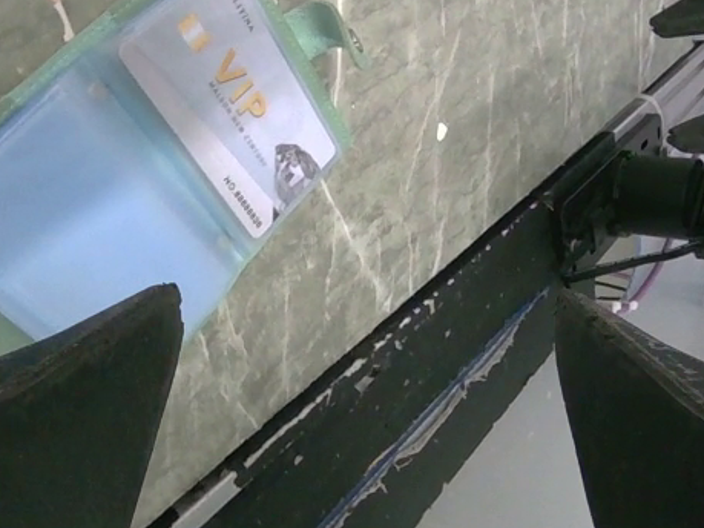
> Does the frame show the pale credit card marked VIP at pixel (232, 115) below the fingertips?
no
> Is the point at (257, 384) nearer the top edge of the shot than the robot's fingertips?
no
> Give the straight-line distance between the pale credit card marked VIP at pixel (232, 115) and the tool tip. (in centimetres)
12 cm
